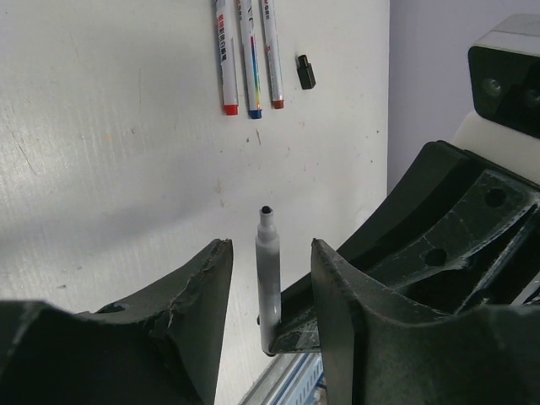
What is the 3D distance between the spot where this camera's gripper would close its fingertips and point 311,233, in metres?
0.27

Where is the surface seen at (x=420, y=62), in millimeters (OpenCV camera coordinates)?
(306, -293, 667)

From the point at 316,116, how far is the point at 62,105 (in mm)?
288

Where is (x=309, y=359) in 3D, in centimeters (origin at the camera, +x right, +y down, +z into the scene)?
(5.2, 20.7, 44.2)

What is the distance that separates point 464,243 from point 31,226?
0.19 m

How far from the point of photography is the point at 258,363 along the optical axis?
32.7 centimetres

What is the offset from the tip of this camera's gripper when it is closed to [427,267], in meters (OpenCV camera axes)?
(0.065, 0.007, -0.013)

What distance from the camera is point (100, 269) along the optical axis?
0.18 m

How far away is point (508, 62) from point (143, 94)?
0.18 m

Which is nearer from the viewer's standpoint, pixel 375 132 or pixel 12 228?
pixel 12 228

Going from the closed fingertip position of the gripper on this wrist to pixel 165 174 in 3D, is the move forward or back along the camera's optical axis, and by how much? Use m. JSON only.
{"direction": "forward", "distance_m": 0.059}

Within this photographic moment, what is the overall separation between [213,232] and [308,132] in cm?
18.1

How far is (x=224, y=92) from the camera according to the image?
24.4 cm

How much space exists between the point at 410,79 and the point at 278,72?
0.51 metres

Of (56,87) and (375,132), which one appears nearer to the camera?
(56,87)

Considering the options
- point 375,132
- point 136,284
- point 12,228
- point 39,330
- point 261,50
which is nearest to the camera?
point 39,330

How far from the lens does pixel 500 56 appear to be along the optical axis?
13.3 cm

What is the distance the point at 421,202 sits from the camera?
0.499 ft

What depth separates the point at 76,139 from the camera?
0.16 metres

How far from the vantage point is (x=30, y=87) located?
0.465ft

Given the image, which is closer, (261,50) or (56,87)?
(56,87)

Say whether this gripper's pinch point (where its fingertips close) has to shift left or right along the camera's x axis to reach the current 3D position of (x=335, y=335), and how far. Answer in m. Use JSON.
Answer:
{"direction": "right", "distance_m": 0.017}

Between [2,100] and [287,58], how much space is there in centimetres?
24.8

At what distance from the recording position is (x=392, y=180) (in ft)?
2.51

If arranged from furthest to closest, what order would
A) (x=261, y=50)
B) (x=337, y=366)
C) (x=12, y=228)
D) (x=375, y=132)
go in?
1. (x=375, y=132)
2. (x=261, y=50)
3. (x=12, y=228)
4. (x=337, y=366)

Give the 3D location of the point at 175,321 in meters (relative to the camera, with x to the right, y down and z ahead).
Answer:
(-0.019, 0.023, 0.065)

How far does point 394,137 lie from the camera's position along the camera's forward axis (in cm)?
73.6
